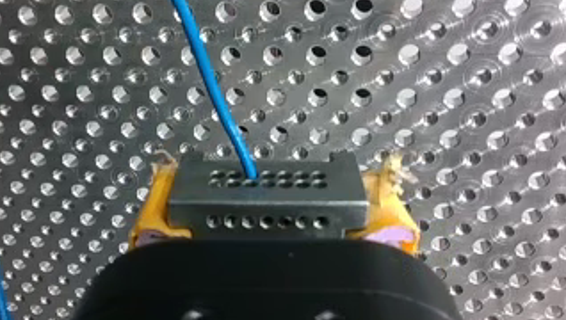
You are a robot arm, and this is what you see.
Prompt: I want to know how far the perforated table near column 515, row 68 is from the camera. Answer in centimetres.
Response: around 22.8 cm

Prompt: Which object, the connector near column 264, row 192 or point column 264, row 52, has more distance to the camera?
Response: point column 264, row 52

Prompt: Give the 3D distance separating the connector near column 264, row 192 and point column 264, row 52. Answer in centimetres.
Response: around 14.0 cm

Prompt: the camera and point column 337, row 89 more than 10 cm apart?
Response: yes

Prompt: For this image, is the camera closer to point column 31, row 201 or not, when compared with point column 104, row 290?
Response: no

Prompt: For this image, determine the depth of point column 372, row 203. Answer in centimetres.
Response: around 12.1 cm

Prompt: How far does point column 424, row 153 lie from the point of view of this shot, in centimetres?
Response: around 25.6 cm

